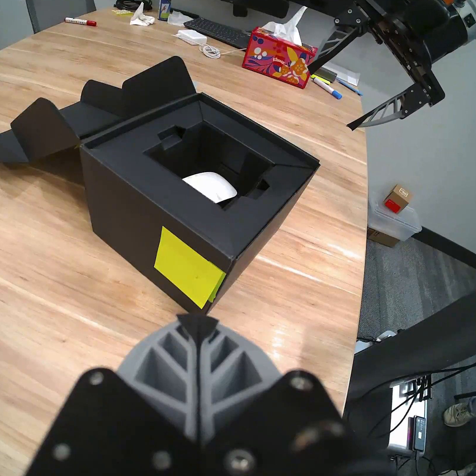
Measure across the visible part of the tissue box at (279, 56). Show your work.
Actual size ≈ 12.0 cm
Endpoints: (272, 77), (285, 40)
Apparent size = sqrt((285 - 272)^2 + (77 - 40)^2) = 39 px
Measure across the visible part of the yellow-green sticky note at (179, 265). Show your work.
Actual size ≈ 8.4 cm
Endpoints: (157, 249), (216, 293)
Apparent size = sqrt((216 - 157)^2 + (293 - 249)^2) = 74 px
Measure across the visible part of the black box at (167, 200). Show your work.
Actual size ≈ 26.5 cm
Endpoints: (122, 255), (240, 114)
Apparent size = sqrt((240 - 122)^2 + (255 - 114)^2) = 184 px
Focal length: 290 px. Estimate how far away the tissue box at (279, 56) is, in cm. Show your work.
Distance from the camera = focal length * actual size / apparent size = 290 * 12.0 / 39 = 89.2 cm
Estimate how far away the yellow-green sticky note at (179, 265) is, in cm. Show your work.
Distance from the camera = focal length * actual size / apparent size = 290 * 8.4 / 74 = 32.9 cm
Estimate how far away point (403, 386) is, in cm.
79.2
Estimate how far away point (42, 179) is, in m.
0.464
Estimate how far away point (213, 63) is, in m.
0.901
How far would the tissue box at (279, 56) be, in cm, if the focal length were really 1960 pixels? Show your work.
Distance from the camera = focal length * actual size / apparent size = 1960 * 12.0 / 39 = 603.1 cm
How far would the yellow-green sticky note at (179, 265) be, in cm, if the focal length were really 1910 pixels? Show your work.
Distance from the camera = focal length * actual size / apparent size = 1910 * 8.4 / 74 = 216.8 cm
